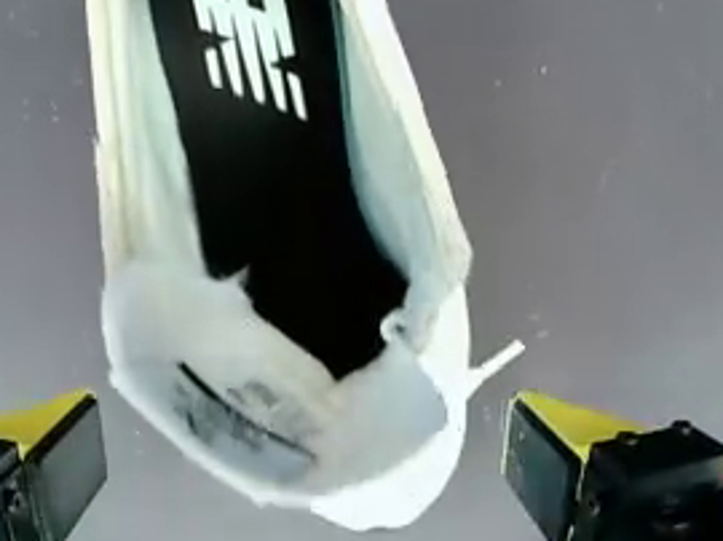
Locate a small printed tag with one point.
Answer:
(242, 408)

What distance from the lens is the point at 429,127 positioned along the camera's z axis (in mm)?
220

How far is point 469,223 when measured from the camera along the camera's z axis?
0.24m

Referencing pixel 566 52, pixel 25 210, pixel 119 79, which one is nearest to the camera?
pixel 119 79

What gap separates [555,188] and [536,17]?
7.2 centimetres

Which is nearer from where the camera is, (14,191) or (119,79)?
(119,79)

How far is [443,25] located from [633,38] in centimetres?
8.4

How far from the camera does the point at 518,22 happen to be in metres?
0.20

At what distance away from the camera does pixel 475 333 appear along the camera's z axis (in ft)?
0.86

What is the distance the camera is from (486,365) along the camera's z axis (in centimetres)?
26.8

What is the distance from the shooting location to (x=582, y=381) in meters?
0.28

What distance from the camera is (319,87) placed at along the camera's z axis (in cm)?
17.4

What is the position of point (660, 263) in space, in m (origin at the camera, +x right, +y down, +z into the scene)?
(0.146, 0.001, 0.249)

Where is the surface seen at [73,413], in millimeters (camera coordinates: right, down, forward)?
(-50, 27, 89)

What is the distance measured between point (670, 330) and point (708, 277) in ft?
0.11

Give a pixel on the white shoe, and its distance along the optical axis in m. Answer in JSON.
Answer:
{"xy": [116, 108], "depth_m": 0.136}

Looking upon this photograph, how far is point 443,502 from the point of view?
310mm

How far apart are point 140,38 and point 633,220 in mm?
216

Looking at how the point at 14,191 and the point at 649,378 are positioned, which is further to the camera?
the point at 649,378

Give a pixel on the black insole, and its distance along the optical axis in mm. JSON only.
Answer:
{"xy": [247, 108], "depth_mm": 177}
